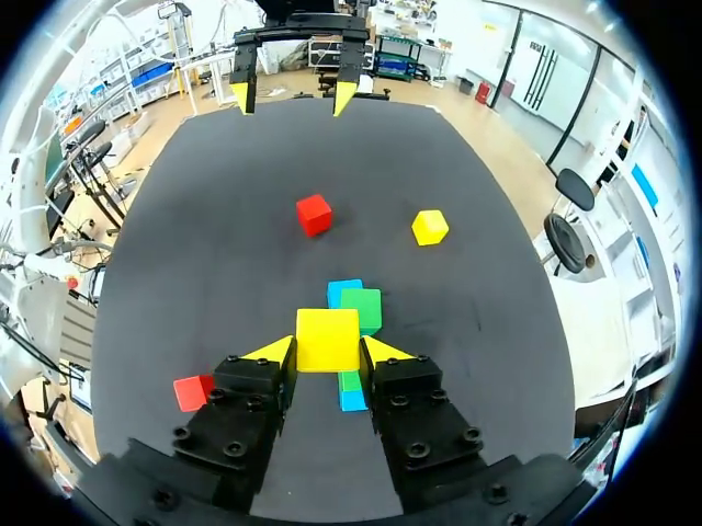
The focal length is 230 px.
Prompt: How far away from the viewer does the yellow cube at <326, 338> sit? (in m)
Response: approx. 0.107 m

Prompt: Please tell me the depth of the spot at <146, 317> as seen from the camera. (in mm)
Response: approx. 197 mm

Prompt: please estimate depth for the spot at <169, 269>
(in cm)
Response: approx. 23.1 cm

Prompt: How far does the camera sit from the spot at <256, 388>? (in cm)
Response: approx. 6.7 cm

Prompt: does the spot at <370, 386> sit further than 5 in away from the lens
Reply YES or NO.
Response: NO

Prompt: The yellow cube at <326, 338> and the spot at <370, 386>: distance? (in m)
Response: approx. 0.034 m

